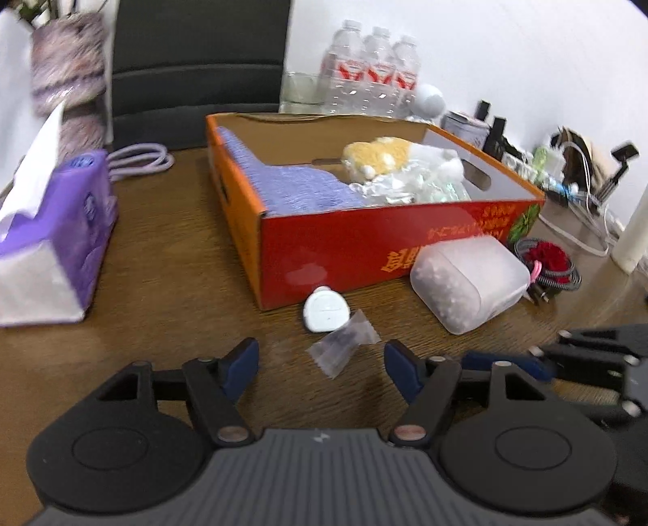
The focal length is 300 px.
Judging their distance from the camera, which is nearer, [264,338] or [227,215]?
[264,338]

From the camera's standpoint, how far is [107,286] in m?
0.181

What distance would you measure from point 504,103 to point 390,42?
0.435m

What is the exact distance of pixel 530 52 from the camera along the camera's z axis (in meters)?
0.553

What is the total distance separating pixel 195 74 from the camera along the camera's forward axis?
1.068ft

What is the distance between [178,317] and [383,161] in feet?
0.796

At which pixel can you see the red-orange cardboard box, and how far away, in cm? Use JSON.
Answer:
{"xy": [365, 239], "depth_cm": 17.9}

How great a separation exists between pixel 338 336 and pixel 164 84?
15.57 inches

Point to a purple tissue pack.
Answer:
(57, 243)

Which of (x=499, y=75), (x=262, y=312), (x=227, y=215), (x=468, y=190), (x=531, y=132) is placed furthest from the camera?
(x=531, y=132)

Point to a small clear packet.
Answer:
(344, 342)

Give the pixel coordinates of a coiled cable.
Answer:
[547, 263]

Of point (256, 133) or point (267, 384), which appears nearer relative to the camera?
point (267, 384)

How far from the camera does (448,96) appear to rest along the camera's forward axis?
61.4 cm

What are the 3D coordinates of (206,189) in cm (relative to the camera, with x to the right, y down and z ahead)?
(-12.4, -8.7, 29.9)

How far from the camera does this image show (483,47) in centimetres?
53.0

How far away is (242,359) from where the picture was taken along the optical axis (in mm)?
117

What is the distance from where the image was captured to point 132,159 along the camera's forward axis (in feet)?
1.077

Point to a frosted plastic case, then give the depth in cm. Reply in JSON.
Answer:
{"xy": [470, 279], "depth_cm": 18.2}

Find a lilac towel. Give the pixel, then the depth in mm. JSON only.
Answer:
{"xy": [292, 186], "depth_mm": 240}

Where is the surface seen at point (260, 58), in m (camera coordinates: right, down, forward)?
(-0.088, -0.303, 0.346)

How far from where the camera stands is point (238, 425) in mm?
63

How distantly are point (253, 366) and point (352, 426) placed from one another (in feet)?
0.202
